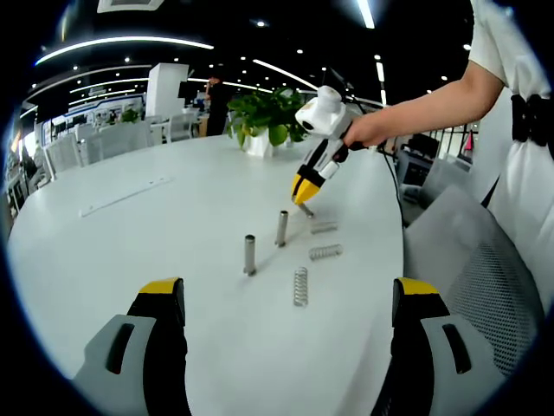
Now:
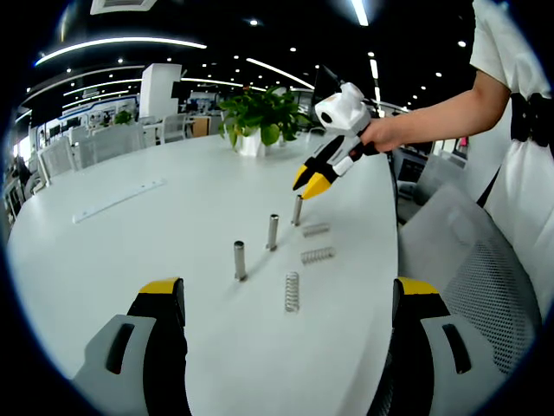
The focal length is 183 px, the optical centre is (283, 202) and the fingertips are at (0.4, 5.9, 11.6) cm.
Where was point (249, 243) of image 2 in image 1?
[260, 238]
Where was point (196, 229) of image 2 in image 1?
[205, 225]
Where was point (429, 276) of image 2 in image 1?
[433, 276]
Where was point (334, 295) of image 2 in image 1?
[341, 290]
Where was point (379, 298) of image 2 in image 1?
[384, 295]
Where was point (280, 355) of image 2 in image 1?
[288, 349]
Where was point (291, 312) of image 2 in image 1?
[299, 307]
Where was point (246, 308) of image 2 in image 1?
[254, 302]
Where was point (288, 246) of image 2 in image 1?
[297, 243]
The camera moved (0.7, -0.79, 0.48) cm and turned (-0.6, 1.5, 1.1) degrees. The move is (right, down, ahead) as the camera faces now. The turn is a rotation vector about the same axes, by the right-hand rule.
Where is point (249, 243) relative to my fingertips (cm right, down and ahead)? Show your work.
Same point in image 1: (260, 238)
Lens distortion: small
With the camera's turn undone = (260, 238) rotated by (0.6, -1.5, -1.1) degrees = (256, 237)
Disparity in x = 256 - 249 = 7 px, too small to triangulate
Estimated depth: about 27.8 cm
Right of the camera: about -5.3 cm
Down from the camera: about 6.4 cm
Offset = (right, down, depth) - fingertips = (-5.3, 6.4, 27.8) - (0.4, 5.9, 11.6) = (-5.7, 0.5, 16.2) cm
Between the fingers? no
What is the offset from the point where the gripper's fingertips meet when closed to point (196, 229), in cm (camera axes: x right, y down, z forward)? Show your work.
Same point in image 1: (205, 225)
Lens distortion: small
With the camera's turn undone = (205, 225) rotated by (0.6, -1.5, -1.1) degrees = (200, 225)
Disparity in x = 200 - 196 = 4 px, too small to triangulate
Estimated depth: about 28.8 cm
Right of the camera: about -15.0 cm
Down from the camera: about 4.6 cm
Offset = (right, down, depth) - fingertips = (-15.0, 4.6, 28.8) - (0.4, 5.9, 11.6) = (-15.4, -1.3, 17.2) cm
Between the fingers? no
